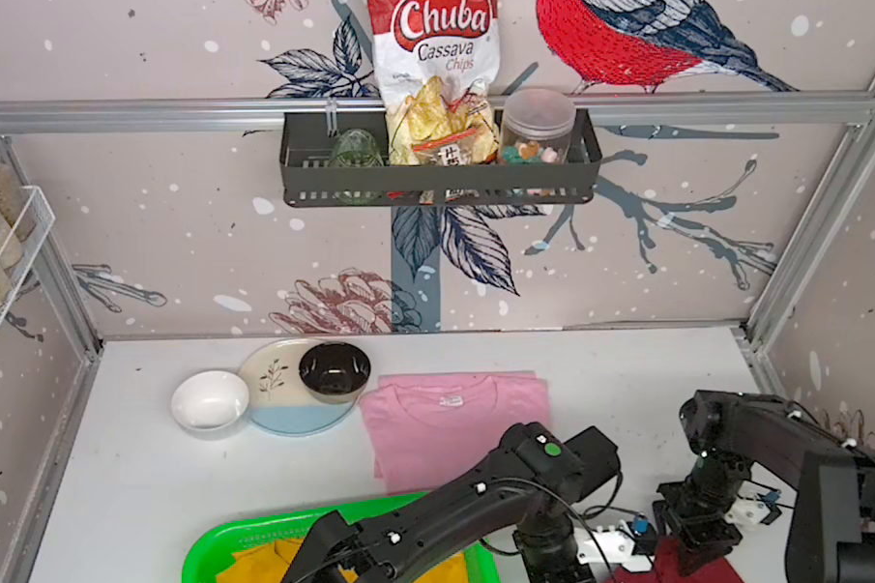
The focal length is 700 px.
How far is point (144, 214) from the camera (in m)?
1.097
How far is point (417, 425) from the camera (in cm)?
109.9
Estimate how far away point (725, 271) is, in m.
1.230
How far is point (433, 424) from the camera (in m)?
1.098
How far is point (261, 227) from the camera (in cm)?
112.5
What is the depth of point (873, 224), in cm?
100.0
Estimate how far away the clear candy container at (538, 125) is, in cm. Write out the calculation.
Real size ≈ 9.1 cm
Opposite edges: (538, 87), (538, 163)
Size in the image = 163 - 87 = 76 px
Depth = focal length × real size / size in the image = 700 × 9.1 / 76 = 83.8 cm
